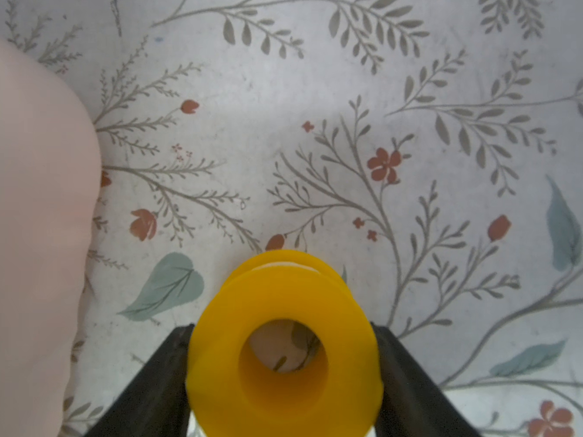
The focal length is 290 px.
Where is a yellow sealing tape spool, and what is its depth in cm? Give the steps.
Pixel: (253, 406)
Opposite edges: (189, 347), (377, 347)
Apparent span = 377 − 189 = 188 px
Physical span ≈ 5.5 cm
Depth = focal length × physical span / apparent span = 290 × 5.5 / 188 = 8.5 cm
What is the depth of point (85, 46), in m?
0.121
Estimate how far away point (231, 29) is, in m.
0.119
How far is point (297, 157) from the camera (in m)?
0.115
